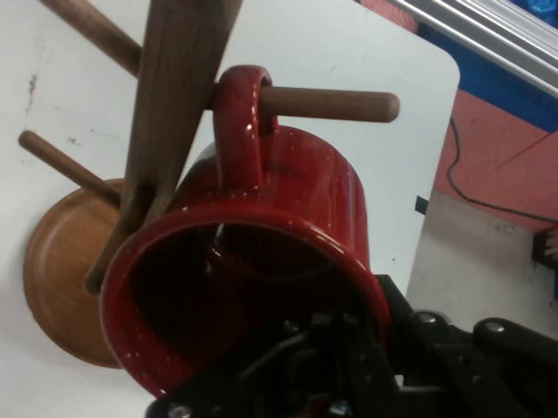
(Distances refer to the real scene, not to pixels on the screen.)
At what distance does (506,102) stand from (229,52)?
24.49 inches

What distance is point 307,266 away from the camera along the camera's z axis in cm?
22.0

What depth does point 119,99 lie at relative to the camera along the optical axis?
46.2 cm

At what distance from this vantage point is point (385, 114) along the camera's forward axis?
0.520ft

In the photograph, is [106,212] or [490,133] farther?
[490,133]

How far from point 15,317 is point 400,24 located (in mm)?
772

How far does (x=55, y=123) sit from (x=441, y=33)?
0.595 meters

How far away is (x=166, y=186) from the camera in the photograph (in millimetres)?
214

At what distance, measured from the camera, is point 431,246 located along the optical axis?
1176 mm

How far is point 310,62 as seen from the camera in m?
0.543

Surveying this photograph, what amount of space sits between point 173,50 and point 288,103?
0.037m

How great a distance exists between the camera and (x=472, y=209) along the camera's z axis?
1.247 meters

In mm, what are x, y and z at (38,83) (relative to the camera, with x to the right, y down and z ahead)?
(-201, -105, 444)

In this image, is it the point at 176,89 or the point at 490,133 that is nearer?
the point at 176,89

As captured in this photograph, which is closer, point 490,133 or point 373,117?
point 373,117

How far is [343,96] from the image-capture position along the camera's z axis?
16.1 cm

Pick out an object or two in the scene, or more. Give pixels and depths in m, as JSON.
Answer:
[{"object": "red mug", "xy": [288, 219], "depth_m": 0.135}, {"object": "wooden peg", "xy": [331, 104], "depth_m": 0.162}]

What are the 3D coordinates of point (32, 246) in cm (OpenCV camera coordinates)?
(-18.0, 2.8, 38.8)
